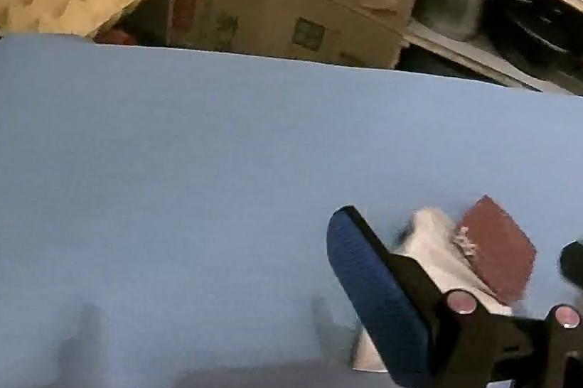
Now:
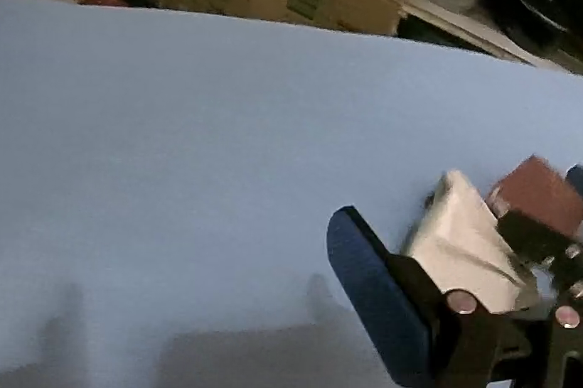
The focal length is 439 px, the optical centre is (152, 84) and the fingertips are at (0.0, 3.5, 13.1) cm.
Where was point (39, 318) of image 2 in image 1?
[54, 339]
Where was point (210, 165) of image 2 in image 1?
[218, 195]
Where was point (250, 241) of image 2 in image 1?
[256, 266]
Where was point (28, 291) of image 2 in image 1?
[44, 313]
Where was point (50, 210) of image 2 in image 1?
[66, 237]
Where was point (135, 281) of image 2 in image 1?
[146, 304]
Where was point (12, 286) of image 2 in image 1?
[29, 308]
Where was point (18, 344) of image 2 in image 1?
[34, 364]
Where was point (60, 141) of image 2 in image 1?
[77, 171]
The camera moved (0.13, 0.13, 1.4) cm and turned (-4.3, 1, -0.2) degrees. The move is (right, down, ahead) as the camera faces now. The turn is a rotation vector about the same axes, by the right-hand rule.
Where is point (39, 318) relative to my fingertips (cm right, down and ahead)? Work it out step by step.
Match in image 1: (54, 339)
Lens distortion: too large to triangulate
Estimated depth ≈ 15.9 cm
Right of the camera ≈ -4.7 cm
Down from the camera ≈ 9.7 cm
From the fingertips = (right, down, depth) − fingertips = (-4.7, 9.7, 15.9) − (0.0, 3.5, 13.1) = (-4.7, 6.2, 2.8) cm
Between the fingers? no
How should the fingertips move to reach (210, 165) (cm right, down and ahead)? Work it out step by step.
Match in image 1: (218, 195)
Lens distortion: small
Without the rotation = (218, 195) rotated by (4.3, -1, 0.2) degrees = (209, 161)
Shift in y = 161 − 165 = -4 px, too small to triangulate
Estimated depth ≈ 21.9 cm
Right of the camera = (x − centre x) × depth ÷ focal length = (210 − 152) × 21.9 ÷ 439 = 2.9 cm
Down from the camera = (y − centre y) × depth ÷ focal length = (165 − 84) × 21.9 ÷ 439 = 4.0 cm
From the fingertips = (right, down, depth) − fingertips = (2.9, 4.0, 21.9) − (0.0, 3.5, 13.1) = (2.9, 0.5, 8.8) cm
Between the fingers? no
